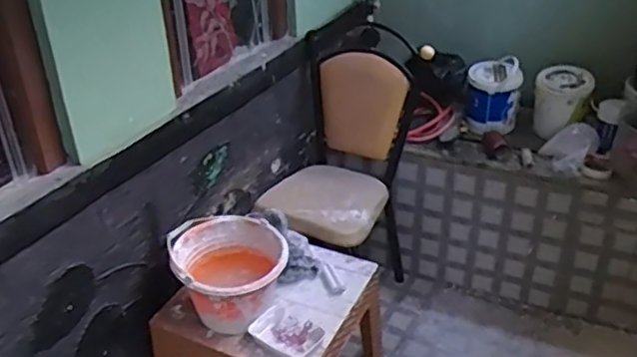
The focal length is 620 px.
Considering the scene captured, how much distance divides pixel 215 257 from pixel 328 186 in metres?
0.511

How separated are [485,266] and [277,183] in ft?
2.615

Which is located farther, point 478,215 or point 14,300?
point 478,215

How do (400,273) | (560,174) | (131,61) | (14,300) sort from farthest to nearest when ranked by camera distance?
1. (400,273)
2. (560,174)
3. (131,61)
4. (14,300)

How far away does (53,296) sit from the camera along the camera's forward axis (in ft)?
4.249

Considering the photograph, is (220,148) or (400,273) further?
(400,273)

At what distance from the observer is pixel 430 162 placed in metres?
2.084

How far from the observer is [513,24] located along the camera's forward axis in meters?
2.059

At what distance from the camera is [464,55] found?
215.0cm

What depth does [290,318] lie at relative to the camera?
1512mm

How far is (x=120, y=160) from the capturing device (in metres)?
1.368

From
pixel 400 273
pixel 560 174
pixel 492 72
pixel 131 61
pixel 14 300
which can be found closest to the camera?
pixel 14 300

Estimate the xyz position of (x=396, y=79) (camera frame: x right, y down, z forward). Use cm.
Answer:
(25.0, -31.7, 198.9)

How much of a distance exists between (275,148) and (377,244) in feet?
1.826

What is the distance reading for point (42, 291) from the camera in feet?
4.145

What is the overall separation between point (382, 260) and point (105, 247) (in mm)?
1184

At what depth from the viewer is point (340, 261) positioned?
1761 millimetres

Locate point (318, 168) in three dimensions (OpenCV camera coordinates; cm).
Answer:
(0.2, -3.6, 211.6)

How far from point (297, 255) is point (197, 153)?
1.243 feet

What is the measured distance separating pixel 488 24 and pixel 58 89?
144.0 centimetres

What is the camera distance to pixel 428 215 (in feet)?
7.244

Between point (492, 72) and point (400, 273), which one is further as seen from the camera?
point (400, 273)

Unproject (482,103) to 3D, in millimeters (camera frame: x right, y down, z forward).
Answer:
(555, -255, 2107)
